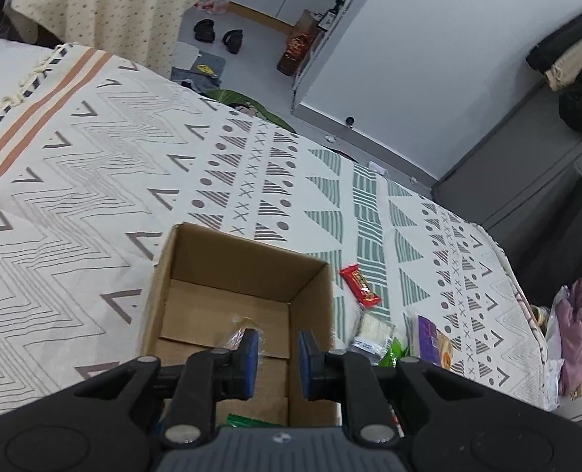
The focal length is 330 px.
What's the depth to the spot at [448, 112]? Reply in plain English. -> Its depth is about 1.458 metres.
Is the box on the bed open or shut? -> It is open at the top.
Would you say the spot at [216, 78] sits under 0.9 metres away from the camera? Answer yes or no. -> no
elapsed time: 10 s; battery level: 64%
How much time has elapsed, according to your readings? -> 10 seconds.
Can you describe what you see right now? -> I'm looking down past my black gripper at a brown box and a few small colourful packets on a patterned bedspread, with some floor and a pair of dark shoes in the background.
What distance separates the matt corrugated cardboard box seen at [239, 281] from the camera? Reply in plain English. -> Roughly 0.351 metres.
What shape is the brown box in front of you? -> It is rectangular.
What's the camera depth reading for the woven cloth bedspread seen at [61, 210]? Reply in plain English. -> Around 0.331 metres.
